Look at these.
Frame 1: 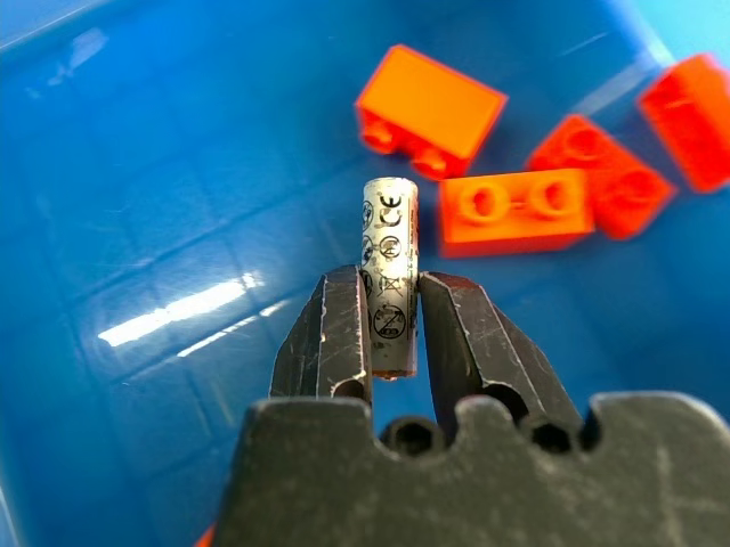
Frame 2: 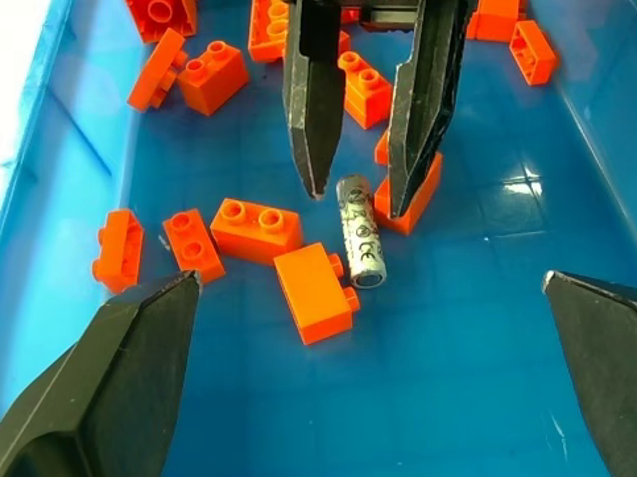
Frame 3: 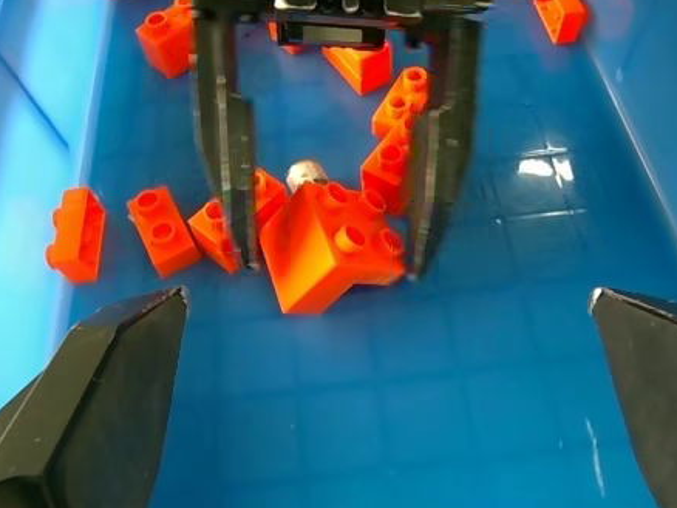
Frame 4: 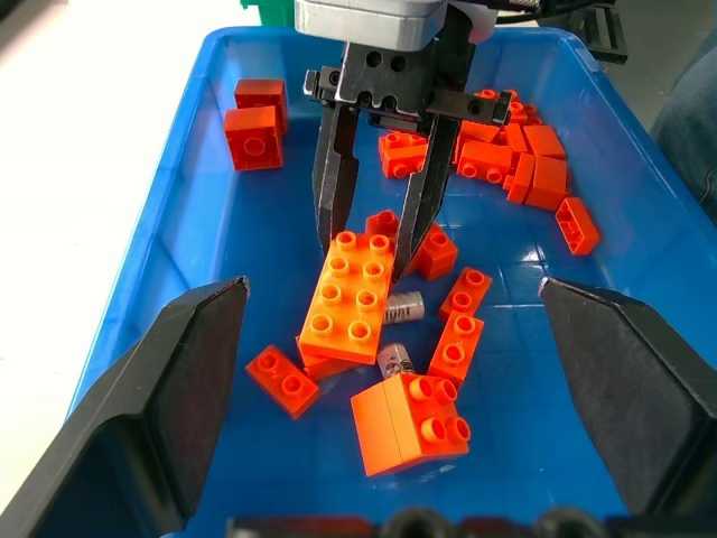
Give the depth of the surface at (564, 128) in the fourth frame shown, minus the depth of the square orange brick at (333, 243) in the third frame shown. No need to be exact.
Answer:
9 cm.
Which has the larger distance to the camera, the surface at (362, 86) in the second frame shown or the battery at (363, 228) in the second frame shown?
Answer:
The surface at (362, 86) in the second frame shown.
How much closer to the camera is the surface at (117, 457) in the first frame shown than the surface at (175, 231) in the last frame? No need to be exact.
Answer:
7 cm.
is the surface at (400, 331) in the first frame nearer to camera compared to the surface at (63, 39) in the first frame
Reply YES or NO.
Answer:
YES.
